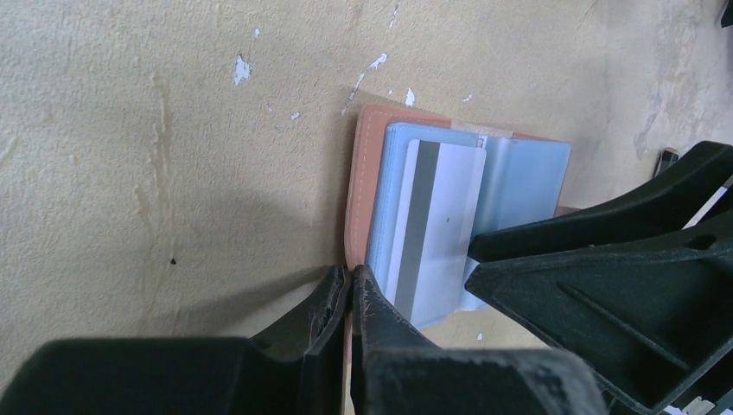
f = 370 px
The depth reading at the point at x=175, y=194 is 11.4 centimetres.
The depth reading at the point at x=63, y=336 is 10.6 centimetres.
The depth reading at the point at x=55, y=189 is 9.6 centimetres.
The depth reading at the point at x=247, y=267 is 13.4 centimetres.
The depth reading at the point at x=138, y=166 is 10.6 centimetres.
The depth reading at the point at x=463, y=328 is 22.9 centimetres.
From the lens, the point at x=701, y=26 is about 33.1 centimetres away.
